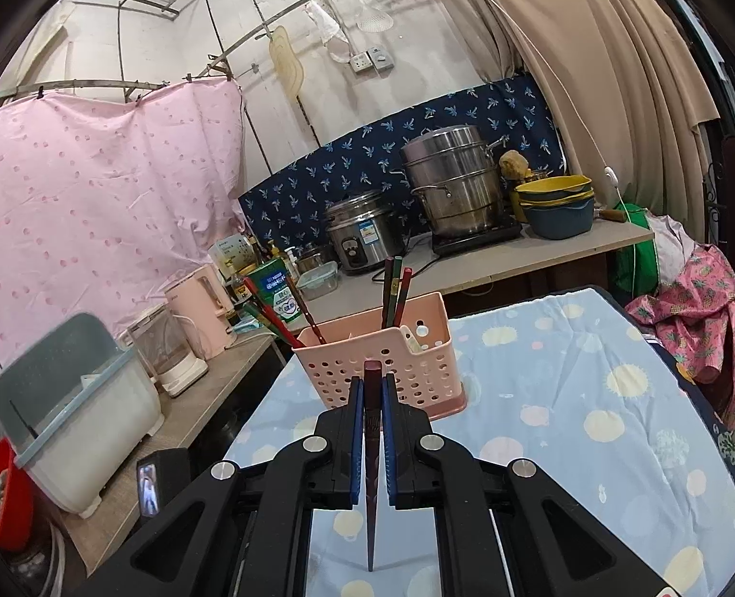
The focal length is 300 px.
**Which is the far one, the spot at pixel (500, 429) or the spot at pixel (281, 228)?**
the spot at pixel (281, 228)

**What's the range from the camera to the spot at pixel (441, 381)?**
339mm

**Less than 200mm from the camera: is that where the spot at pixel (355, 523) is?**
no

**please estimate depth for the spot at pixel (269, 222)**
1355mm

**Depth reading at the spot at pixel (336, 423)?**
86mm

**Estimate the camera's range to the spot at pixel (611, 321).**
356mm

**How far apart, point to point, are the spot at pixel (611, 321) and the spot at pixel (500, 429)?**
272mm

